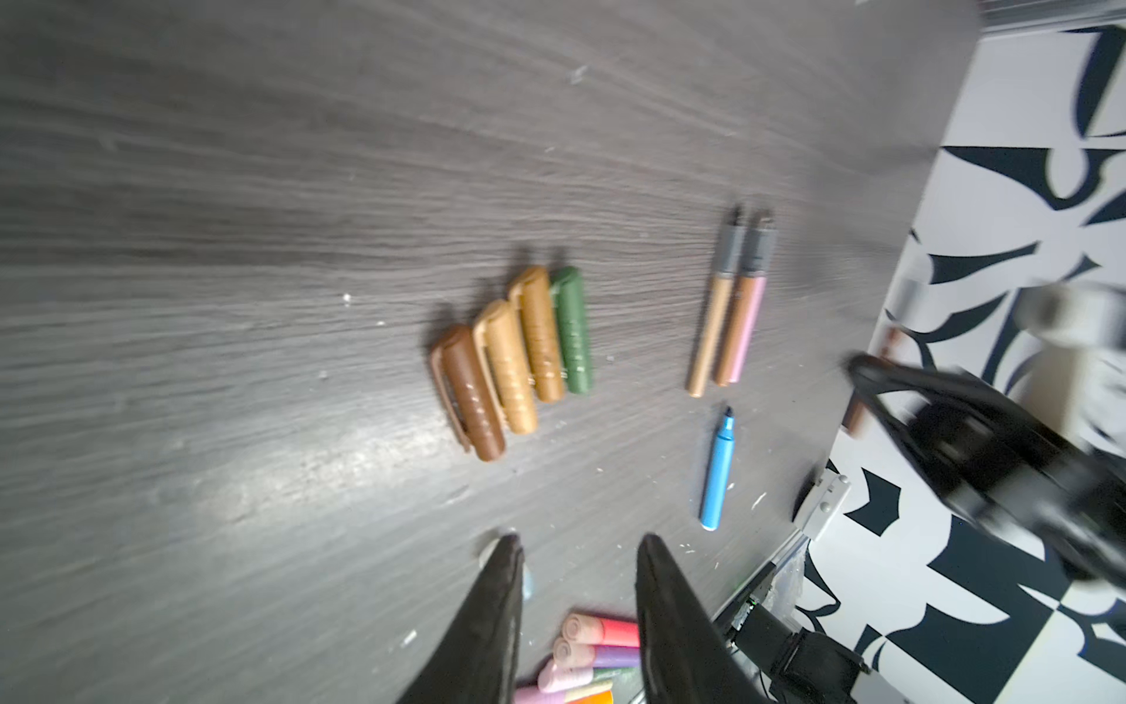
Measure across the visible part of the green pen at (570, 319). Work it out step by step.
True size ≈ 5.7 cm
Edge pixels: (565, 267), (577, 393)
Size in pixels = √((577 - 565)² + (393 - 267)²) = 127 px
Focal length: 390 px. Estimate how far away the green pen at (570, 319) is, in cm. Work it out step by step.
Distance = focal length · true size / size in pixels = 390 · 5.7 / 127 = 17.5 cm
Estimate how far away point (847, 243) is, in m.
0.409
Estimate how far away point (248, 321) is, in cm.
10.9
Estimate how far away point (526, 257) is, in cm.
16.2
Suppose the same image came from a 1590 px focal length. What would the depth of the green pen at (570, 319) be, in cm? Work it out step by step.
Distance = focal length · true size / size in pixels = 1590 · 5.7 / 127 = 71.4 cm
